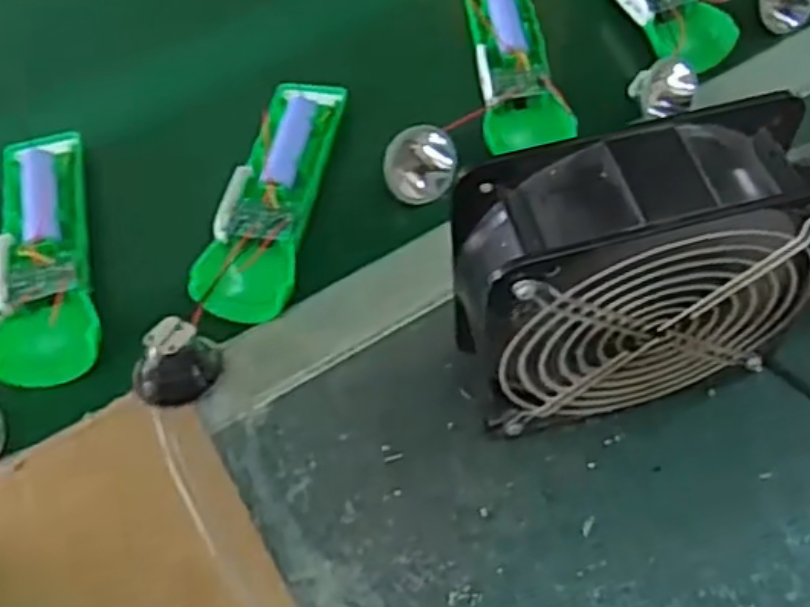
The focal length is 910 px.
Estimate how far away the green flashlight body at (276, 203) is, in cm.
52.5
